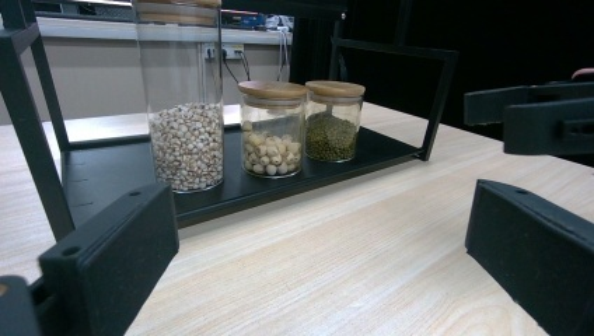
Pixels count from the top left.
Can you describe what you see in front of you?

Three clear jars with wooden lids stand in a row on a black rack. The tall one on the left holds pale, brown-streaked grains, the middle one holds round cream-coloured pieces, and the right one holds small green beans or seeds. Black gripper parts show at the edges of the view, and there are some cables and a wall socket in the background.

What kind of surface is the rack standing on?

It stands on a light tabletop with a wood-grain look.

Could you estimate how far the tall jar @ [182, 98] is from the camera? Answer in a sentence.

Relative to the camera, the tall jar @ [182, 98] sits at a depth of 246 mm.

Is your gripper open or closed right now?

My gripper is open, with its jaws spread wide apart.

